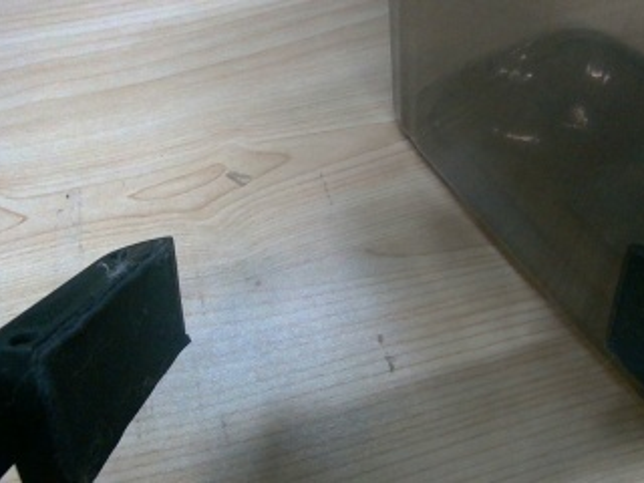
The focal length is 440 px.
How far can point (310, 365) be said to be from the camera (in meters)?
0.134

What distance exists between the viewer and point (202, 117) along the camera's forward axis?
192 mm

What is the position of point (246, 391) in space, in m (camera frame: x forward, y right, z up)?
(0.132, -0.022, -0.045)

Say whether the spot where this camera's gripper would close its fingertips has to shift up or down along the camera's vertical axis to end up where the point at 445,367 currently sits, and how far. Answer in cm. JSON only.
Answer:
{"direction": "down", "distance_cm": 3.1}

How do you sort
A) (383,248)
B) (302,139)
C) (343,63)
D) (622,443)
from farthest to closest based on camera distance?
(343,63), (302,139), (383,248), (622,443)

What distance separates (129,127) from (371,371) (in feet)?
0.474

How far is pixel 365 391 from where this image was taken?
129 mm

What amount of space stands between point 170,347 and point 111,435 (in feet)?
0.061

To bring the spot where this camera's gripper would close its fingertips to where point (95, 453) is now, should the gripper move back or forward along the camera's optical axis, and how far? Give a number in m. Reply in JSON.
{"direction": "back", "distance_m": 0.046}

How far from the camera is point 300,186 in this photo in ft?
0.556

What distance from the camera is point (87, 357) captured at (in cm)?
6.4

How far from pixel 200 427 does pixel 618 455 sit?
0.118m

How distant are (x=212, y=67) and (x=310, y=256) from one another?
0.114 m

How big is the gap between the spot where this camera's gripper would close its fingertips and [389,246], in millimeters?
41

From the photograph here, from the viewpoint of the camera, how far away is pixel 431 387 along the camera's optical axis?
12.8 centimetres

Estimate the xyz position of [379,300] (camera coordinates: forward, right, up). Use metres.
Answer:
(0.143, 0.019, -0.020)

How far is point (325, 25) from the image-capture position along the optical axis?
0.722 ft

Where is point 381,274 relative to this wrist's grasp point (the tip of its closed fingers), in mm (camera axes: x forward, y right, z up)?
(35, 2, -4)

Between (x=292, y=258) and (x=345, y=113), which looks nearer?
(x=292, y=258)

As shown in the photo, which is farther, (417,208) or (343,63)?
(343,63)

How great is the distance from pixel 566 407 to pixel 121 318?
0.392 feet

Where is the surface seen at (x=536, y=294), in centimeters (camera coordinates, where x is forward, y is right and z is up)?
(13.9, 7.1, -1.8)

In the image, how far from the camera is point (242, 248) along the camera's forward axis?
0.516 ft

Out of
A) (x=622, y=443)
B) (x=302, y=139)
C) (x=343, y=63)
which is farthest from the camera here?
(x=343, y=63)

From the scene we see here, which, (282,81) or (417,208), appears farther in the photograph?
(282,81)

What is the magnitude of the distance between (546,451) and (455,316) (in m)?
0.045

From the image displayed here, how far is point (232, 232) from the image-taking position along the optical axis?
0.161m
